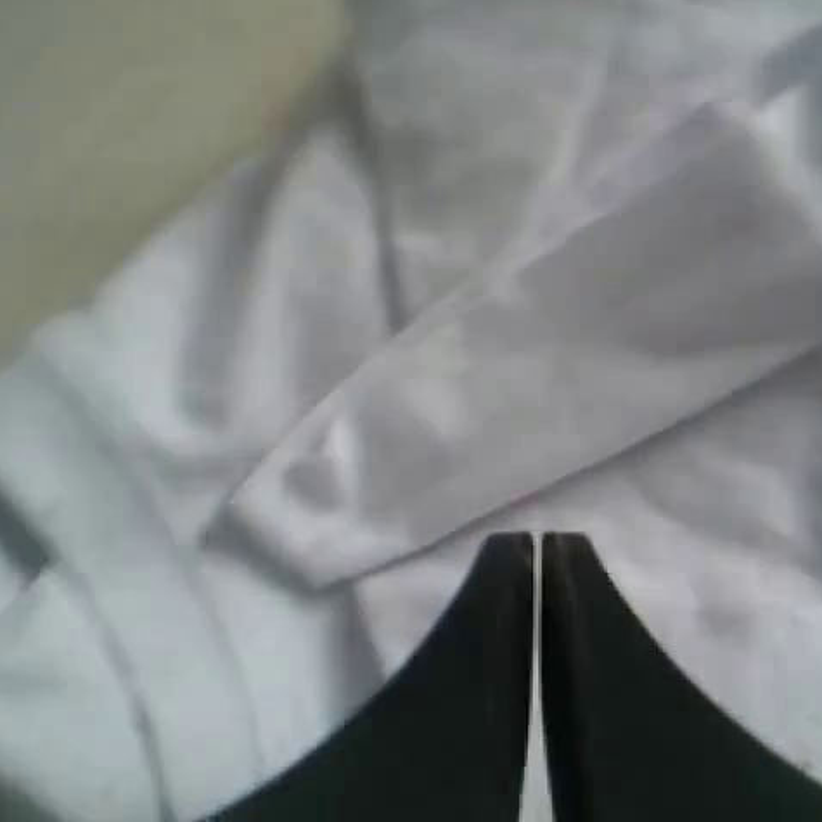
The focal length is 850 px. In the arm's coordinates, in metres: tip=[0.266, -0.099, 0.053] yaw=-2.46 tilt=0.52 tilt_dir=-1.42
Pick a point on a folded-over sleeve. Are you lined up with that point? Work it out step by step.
Folded-over sleeve: at (556, 364)
Spot straight below the gripper: (453, 539)
Gap right in the picture ≈ 0.024 m
Gap up in the picture ≈ 0.040 m
Picture right, in the arm's axes = (cos(yaw), sin(yaw)) = (cos(-2.46), sin(-2.46)) = (-0.777, -0.630)
Picture up, in the arm's axes = (-sin(yaw), cos(yaw)) = (0.630, -0.777)
Move = gap right · picture right + gap up · picture up = 0.024 · (-0.777, -0.630) + 0.040 · (0.630, -0.777) = (0.007, -0.046) m
New position = tip + move = (0.266, -0.099) + (0.007, -0.046) = (0.273, -0.145) m
Distance to move = √(0.007² + (-0.046)²) = 0.047 m
Lined up (within 0.02 m)? 0.047 ≥ 0.02, so no
